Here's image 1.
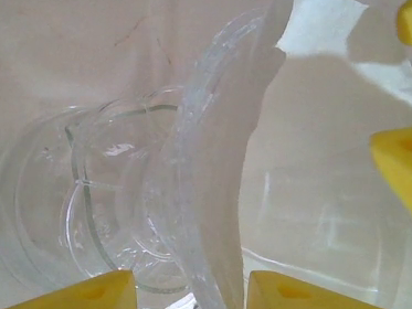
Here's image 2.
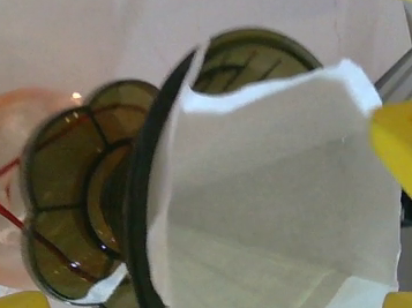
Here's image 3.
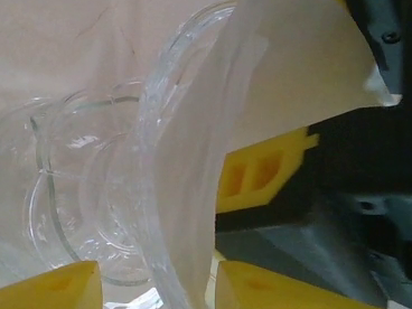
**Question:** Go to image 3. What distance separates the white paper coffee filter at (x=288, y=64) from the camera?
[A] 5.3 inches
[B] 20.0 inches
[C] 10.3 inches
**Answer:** A

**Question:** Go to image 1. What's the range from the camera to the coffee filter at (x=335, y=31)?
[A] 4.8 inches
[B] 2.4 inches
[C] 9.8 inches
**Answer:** A

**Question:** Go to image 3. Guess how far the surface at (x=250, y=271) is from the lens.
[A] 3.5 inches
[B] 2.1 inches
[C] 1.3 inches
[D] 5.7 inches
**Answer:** A

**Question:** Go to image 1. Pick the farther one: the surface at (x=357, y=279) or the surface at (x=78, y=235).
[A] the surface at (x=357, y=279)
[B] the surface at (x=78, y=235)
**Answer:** B

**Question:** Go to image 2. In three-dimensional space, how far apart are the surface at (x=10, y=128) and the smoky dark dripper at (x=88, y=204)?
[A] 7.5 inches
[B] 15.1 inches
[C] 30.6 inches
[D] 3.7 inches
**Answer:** D

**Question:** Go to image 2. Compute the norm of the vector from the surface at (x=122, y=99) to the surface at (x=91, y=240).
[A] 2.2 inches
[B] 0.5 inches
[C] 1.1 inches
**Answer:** A

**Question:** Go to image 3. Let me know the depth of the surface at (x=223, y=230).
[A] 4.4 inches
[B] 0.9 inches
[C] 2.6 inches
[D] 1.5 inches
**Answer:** A

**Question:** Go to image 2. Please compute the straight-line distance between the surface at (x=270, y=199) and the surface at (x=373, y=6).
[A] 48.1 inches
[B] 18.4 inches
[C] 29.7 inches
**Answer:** B

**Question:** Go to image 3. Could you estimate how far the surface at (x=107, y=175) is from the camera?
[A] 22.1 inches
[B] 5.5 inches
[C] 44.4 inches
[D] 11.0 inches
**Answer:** D

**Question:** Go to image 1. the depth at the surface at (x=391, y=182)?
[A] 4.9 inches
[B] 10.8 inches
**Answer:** A

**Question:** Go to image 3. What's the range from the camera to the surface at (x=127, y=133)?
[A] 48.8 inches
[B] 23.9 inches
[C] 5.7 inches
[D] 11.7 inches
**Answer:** D

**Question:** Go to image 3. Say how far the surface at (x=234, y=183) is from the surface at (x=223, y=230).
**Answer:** 0.6 inches

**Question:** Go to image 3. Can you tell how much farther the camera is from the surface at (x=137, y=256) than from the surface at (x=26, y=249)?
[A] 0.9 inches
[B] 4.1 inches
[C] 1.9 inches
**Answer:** C

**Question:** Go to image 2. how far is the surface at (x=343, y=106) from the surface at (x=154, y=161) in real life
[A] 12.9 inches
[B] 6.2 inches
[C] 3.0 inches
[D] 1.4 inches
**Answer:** C

